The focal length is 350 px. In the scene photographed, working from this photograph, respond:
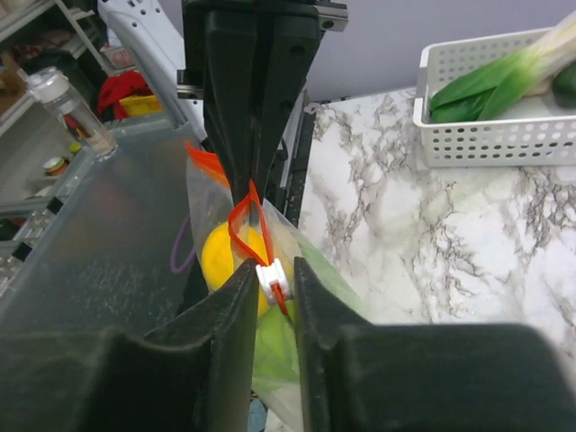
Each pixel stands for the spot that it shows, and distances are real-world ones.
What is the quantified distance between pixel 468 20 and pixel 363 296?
51.2 centimetres

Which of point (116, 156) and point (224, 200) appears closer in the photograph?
point (224, 200)

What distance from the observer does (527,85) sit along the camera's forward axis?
1.599ft

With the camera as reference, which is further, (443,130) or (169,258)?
(169,258)

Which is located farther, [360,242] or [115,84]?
[115,84]

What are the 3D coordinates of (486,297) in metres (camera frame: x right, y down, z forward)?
(0.211, 0.086, 0.377)

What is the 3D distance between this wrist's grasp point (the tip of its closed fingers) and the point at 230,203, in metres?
0.14

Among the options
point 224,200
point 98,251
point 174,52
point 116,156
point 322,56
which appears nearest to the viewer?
point 224,200

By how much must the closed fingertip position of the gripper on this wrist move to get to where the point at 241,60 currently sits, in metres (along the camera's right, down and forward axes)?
(-0.017, -0.093, 0.016)

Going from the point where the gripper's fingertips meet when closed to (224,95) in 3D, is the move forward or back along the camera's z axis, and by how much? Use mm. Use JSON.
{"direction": "forward", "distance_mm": 31}

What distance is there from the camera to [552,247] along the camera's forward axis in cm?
38.9

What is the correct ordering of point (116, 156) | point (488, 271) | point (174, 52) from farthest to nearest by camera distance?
point (116, 156) → point (174, 52) → point (488, 271)

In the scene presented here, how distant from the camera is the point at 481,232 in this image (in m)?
0.43

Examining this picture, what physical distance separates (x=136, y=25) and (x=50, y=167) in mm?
2187

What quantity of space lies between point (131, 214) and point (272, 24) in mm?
578

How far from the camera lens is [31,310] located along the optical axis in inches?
22.67

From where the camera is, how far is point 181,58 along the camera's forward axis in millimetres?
439

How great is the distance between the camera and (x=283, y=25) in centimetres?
15.8

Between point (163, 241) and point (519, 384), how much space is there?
1.967 ft

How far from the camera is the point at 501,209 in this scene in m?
0.44

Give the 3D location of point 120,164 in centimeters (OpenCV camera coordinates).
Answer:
(-38.3, -12.1, 79.1)

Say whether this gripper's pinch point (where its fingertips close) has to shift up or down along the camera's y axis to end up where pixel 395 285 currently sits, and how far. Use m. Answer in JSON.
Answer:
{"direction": "down", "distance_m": 0.060}

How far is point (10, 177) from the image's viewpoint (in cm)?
204.5

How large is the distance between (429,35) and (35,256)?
2.747 ft

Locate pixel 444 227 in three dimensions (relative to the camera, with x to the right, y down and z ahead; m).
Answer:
(0.195, 0.012, 0.446)

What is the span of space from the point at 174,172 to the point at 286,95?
567 millimetres

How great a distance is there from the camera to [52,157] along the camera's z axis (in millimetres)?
2341
